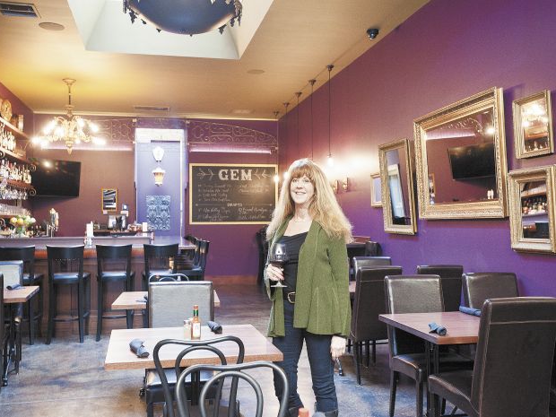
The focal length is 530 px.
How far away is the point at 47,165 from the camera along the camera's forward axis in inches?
392

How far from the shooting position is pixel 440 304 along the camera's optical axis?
3743 millimetres

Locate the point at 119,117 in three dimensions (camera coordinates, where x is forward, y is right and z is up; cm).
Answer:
(1068, -323, 187)

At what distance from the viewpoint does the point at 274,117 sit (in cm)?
1106

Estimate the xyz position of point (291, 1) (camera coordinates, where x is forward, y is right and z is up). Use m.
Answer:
(5.15, 0.14, 2.02)

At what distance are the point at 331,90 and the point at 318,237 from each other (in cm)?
579

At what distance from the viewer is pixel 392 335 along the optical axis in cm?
353

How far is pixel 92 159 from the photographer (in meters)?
10.5

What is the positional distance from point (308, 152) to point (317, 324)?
691 cm

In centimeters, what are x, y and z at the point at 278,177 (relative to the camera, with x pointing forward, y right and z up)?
(1098, 1, 65)

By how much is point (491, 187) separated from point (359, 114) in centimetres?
292

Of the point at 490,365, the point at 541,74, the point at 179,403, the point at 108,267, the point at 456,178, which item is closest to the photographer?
the point at 179,403

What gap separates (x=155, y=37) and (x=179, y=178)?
459cm

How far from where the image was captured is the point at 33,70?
7.46 metres

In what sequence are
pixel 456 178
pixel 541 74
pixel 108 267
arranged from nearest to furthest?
pixel 541 74, pixel 456 178, pixel 108 267

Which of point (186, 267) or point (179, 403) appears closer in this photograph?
point (179, 403)

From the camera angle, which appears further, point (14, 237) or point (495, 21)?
point (14, 237)

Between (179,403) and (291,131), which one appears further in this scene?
(291,131)

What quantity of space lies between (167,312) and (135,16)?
1.78 m

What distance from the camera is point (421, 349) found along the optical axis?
12.0 ft

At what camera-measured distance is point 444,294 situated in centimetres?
436

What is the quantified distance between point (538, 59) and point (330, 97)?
4.34 m

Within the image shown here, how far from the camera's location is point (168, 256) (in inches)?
247
